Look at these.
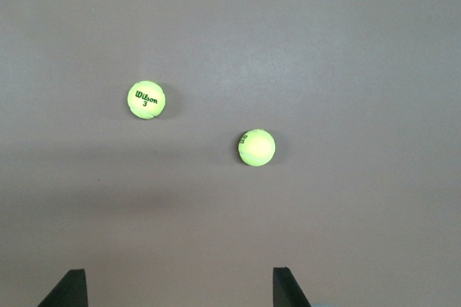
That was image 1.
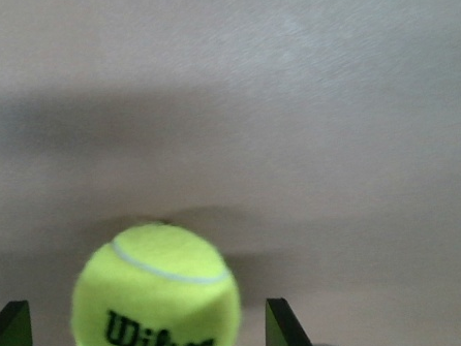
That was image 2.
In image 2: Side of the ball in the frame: left.
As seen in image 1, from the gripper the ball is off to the left.
